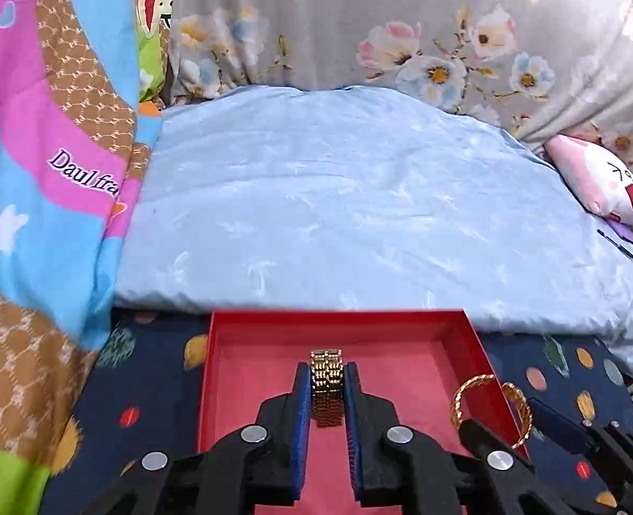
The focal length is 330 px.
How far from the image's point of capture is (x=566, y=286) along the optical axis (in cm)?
38.7

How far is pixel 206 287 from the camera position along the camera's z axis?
0.299m

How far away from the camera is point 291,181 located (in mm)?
475

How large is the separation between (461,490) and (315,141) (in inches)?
25.76

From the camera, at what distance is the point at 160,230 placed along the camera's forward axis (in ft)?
1.148

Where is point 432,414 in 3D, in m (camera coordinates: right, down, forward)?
(0.104, 0.139, 0.256)

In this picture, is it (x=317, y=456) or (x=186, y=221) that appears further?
(x=186, y=221)

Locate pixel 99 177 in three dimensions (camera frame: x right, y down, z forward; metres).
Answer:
(-0.278, -0.109, 0.345)

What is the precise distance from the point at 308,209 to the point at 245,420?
0.274 m

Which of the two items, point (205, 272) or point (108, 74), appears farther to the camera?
point (108, 74)

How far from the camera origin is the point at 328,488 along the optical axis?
0.199 meters

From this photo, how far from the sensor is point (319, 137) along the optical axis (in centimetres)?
65.5

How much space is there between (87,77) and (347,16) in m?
0.694

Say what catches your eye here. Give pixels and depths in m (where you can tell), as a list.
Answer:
- bangle [489,409]
- red tray [284,321]: 0.277 m
- gold link band [326,386]
- light blue folded blanket [353,207]: 0.443 m
- bright cartoon monkey quilt [8,154]

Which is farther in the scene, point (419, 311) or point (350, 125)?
point (350, 125)

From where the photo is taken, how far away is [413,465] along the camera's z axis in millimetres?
59

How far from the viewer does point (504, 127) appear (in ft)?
3.031

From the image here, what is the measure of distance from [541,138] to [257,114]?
0.919 metres
